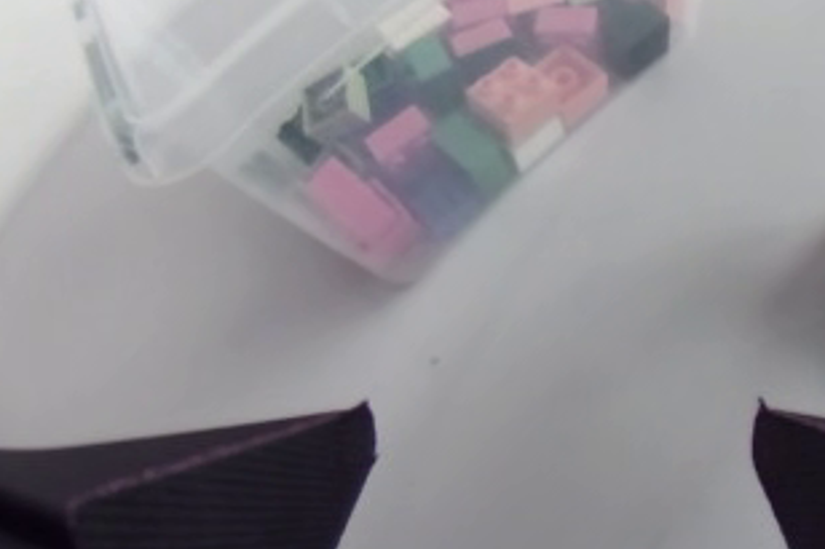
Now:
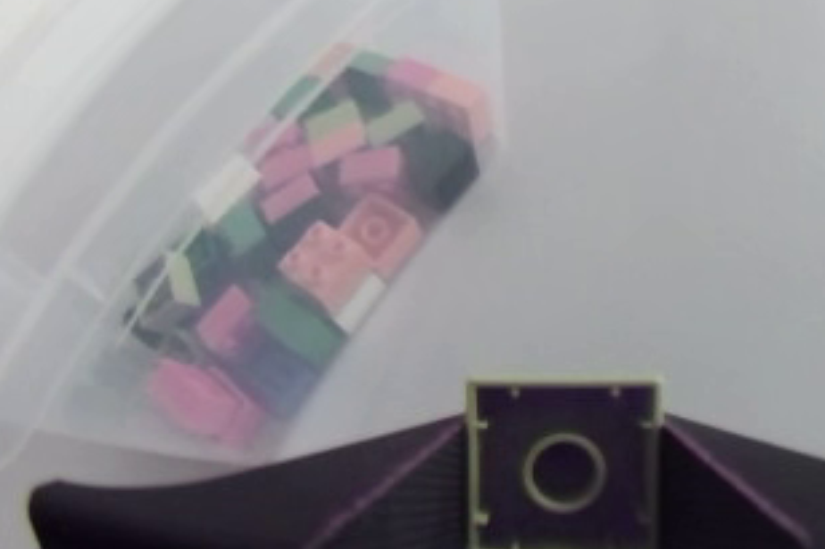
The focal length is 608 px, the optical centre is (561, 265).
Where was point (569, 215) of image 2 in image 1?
[746, 110]
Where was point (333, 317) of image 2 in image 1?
[513, 149]
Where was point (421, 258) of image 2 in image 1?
[600, 118]
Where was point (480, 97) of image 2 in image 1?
out of view
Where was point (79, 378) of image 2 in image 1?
[271, 124]
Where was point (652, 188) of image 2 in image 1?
out of view
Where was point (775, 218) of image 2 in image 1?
out of view
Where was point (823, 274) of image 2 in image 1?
out of view
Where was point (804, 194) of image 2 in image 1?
out of view
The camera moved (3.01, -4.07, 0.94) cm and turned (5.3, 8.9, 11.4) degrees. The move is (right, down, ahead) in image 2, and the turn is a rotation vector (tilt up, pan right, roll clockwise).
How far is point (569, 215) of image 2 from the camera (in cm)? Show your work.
Same point in image 1: (746, 110)
Lens distortion: too large to triangulate
Depth ≈ 31.5 cm
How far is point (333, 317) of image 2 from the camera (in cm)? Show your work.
Same point in image 1: (513, 149)
Lens distortion: too large to triangulate
Depth ≈ 26.9 cm
